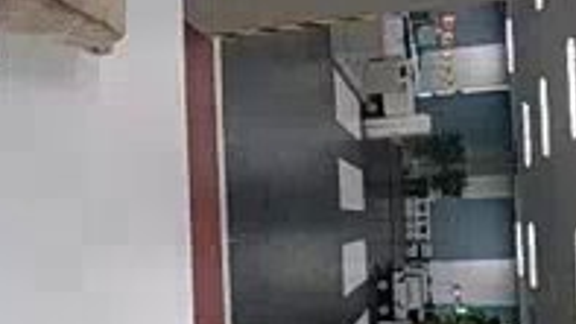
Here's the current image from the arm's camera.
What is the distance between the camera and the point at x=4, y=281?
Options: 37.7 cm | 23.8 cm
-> 37.7 cm
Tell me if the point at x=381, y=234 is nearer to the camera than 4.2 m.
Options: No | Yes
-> No
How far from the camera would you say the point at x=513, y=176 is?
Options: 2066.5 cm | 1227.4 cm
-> 1227.4 cm
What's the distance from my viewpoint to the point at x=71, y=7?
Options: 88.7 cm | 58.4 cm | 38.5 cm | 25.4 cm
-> 38.5 cm
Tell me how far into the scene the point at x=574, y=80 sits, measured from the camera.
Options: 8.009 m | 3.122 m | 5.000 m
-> 8.009 m
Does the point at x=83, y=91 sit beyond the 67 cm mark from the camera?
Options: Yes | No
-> No
